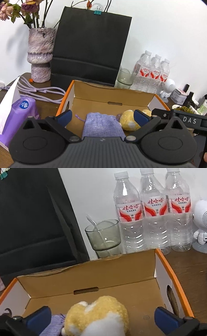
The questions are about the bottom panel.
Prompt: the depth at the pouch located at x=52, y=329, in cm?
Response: About 23.0 cm from the camera.

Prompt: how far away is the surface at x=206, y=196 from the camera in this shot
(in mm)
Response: It's roughly 363 mm from the lens.

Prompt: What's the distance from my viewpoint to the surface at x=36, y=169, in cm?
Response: That's 27.3 cm.

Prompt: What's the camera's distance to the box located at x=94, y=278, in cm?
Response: It's about 32.9 cm away.

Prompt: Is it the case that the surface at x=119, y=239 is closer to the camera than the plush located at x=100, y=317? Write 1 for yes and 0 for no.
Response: 0

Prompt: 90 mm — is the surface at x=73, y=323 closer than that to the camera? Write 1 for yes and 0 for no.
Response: 0

